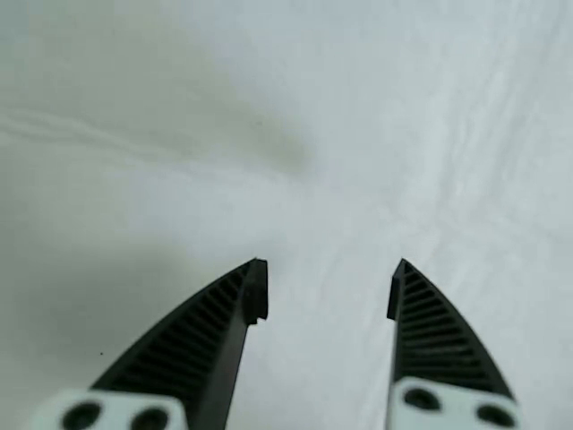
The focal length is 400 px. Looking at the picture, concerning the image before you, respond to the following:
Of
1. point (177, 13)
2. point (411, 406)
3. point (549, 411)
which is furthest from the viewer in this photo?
point (549, 411)

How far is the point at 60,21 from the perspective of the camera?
15.4 cm

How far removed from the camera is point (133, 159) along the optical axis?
0.167 meters

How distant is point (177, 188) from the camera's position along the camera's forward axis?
0.169 metres

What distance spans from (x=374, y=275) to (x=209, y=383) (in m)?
0.105

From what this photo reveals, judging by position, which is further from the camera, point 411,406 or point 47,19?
point 47,19

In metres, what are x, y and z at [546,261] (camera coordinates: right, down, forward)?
(0.107, 0.019, 0.167)

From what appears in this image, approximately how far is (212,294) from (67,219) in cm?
10.0

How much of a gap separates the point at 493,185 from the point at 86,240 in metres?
0.172

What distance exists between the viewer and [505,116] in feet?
0.501

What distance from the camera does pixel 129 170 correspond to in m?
0.169

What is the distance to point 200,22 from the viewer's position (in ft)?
0.495

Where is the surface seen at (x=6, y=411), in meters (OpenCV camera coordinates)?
(-0.146, 0.103, 0.209)

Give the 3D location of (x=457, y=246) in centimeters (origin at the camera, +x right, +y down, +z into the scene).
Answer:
(7.1, 1.3, 16.8)

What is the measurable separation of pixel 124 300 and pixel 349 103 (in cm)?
13.2

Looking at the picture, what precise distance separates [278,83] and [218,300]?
0.285 feet

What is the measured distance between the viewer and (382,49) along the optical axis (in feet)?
0.489

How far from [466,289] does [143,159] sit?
14.6 centimetres

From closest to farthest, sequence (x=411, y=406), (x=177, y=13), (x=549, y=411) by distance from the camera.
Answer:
(x=411, y=406) < (x=177, y=13) < (x=549, y=411)

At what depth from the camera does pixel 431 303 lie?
10.6 cm

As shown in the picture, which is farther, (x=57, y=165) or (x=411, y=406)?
(x=57, y=165)

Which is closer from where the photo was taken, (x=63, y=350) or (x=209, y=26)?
(x=209, y=26)

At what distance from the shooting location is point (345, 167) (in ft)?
0.531
